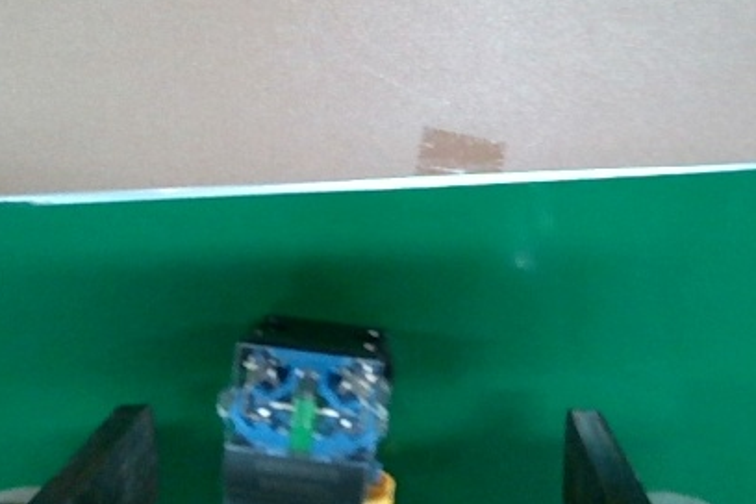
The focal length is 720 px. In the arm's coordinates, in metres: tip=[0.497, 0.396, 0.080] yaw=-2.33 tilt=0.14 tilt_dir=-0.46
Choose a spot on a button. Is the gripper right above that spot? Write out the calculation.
Button: pixel (302, 403)
Going straight down, the gripper lands at: (367, 430)
Offset right in the image: about -0.012 m
Offset up in the image: about 0.010 m
Image right, in the arm's axes = (cos(yaw), sin(yaw)) = (cos(-2.33), sin(-2.33)) = (-0.688, -0.725)
Image up, in the arm's axes = (-sin(yaw), cos(yaw)) = (0.725, -0.688)
Move = offset right * image right + offset up * image up = -0.012 * (-0.688, -0.725) + 0.010 * (0.725, -0.688) = (0.016, 0.002) m
Target = tip + move = (0.497, 0.396) + (0.016, 0.002) = (0.513, 0.398) m
Distance to move = sqrt(0.016^2 + 0.002^2) = 0.016 m
Lined up (within 0.02 m)? 0.016 < 0.02, so yes
